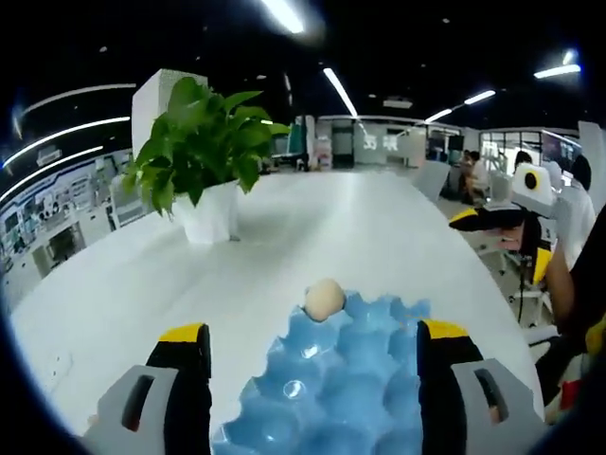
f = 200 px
Q1. Need depth of pixel [454, 306] from the camera.
A1. 8.2 inches

Q2. How far off is pixel [342, 200] from pixel [329, 60]?
A2. 140.9 inches

Q3. Is the camera more than 30 inches away from pixel [371, 274]? Write 1 for yes and 0 for no.
A3. 0

Q4. Of pixel [342, 200] and pixel [345, 82], which lies nearer to the camera?
A4. pixel [342, 200]

